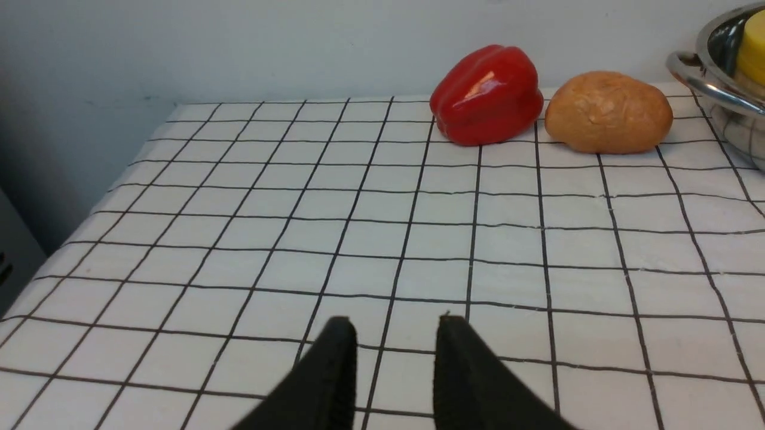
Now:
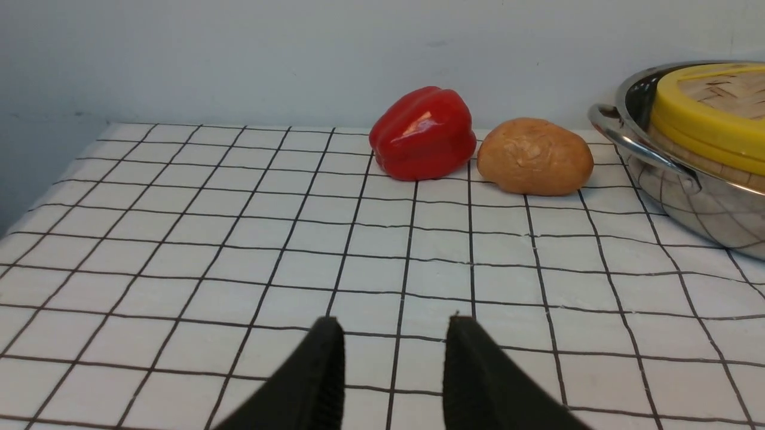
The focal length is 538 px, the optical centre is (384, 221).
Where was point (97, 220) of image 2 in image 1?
[171, 198]
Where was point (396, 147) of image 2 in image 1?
[458, 111]
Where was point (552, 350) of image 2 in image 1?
[633, 314]
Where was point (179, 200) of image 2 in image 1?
[247, 175]
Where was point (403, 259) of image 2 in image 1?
[469, 225]
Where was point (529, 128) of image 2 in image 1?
[601, 82]
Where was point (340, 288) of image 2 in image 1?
[407, 256]
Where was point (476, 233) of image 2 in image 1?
[546, 196]
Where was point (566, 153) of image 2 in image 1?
[643, 106]
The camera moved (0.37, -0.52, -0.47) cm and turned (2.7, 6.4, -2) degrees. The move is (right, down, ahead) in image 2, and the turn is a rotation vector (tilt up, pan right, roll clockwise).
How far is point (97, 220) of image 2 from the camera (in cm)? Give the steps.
Same point in image 1: (171, 198)
Lens distortion: small
Corrected for the turn = (171, 198) rotated by (-2.7, -6.4, 2) degrees = (99, 214)
Shift in y = 214 - 220 = -6 px, too small to triangulate
Depth ~ 43.0 cm
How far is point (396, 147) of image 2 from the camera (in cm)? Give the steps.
Same point in image 1: (458, 111)
Lens distortion: small
Corrected for the turn = (458, 111) rotated by (-2.7, -6.4, 2) degrees = (400, 140)
Shift in y = 140 - 147 = -7 px, too small to triangulate
Depth ~ 46.2 cm
